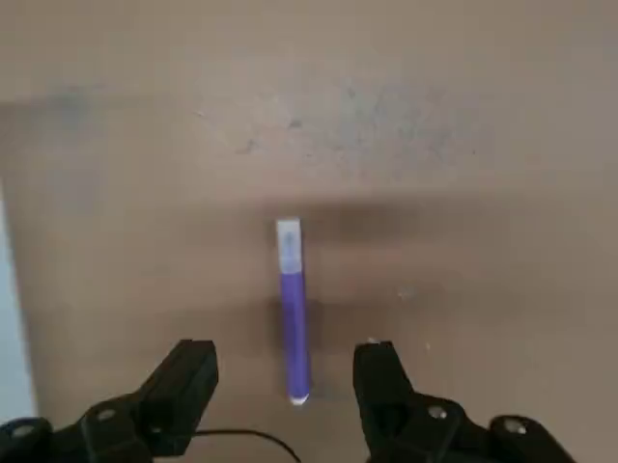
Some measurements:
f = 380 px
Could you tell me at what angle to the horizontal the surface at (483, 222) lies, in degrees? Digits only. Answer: 0
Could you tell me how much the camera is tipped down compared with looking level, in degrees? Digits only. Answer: 80
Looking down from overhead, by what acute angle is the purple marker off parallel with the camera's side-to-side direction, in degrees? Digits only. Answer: 86
